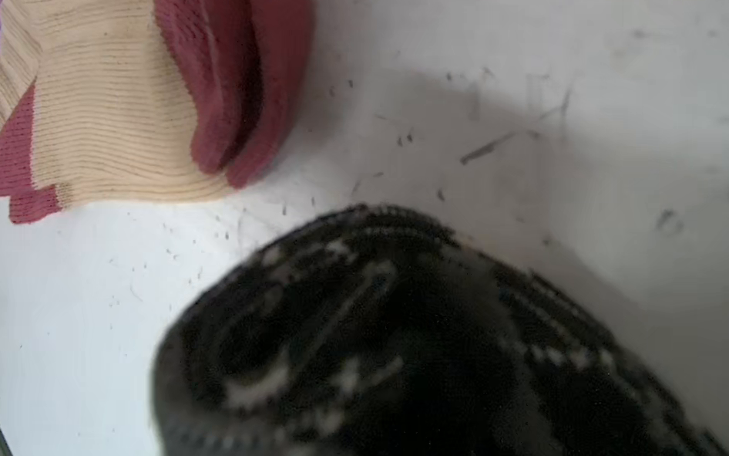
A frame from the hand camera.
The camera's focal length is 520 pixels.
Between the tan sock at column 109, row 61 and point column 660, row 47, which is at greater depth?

the tan sock at column 109, row 61

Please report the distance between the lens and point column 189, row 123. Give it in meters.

0.142 m

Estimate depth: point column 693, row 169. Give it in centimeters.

6.8 cm

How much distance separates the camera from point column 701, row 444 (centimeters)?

7.1 cm

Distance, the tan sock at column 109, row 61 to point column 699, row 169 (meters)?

0.170 m

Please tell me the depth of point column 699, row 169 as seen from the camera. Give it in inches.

2.7 in

